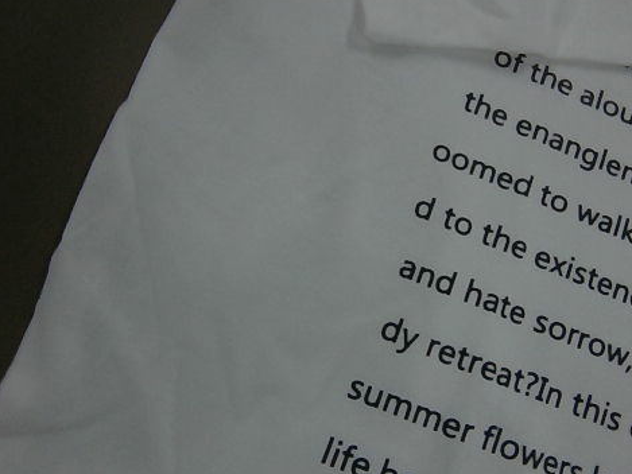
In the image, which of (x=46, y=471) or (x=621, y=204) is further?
(x=621, y=204)

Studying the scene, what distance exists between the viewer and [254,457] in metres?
0.205

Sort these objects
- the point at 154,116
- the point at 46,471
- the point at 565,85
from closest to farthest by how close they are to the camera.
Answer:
the point at 46,471
the point at 154,116
the point at 565,85

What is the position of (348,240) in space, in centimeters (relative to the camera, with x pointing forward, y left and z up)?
(21.9, -1.1, -0.1)

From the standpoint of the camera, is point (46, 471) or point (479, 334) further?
point (479, 334)

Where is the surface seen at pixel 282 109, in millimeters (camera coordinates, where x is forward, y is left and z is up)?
(223, 12, 45)

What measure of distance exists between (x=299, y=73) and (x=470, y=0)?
2.86 inches

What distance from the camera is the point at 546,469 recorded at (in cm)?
21.5

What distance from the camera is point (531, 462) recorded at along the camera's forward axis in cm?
21.5

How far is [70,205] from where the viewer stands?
21.1cm

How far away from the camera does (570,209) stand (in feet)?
0.758

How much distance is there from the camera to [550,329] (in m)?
0.223

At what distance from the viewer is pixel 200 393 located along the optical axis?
206mm

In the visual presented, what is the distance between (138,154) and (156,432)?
0.091 metres

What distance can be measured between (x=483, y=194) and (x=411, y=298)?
0.047 metres

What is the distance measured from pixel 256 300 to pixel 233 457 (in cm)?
5.0

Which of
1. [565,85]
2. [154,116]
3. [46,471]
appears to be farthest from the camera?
[565,85]

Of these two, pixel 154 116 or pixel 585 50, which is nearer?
pixel 154 116

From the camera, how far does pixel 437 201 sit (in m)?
0.225

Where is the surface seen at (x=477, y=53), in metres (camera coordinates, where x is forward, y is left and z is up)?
(0.236, -0.062, 0.071)

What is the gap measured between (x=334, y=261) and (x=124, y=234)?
0.070 meters

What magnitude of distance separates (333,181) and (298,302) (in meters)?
0.044

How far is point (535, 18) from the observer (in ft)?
0.781
